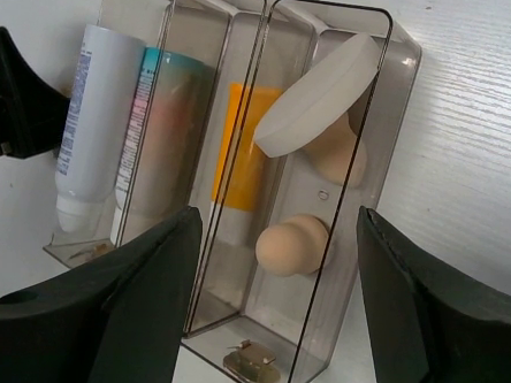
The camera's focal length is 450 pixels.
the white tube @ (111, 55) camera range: 323mm
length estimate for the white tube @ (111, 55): 155mm
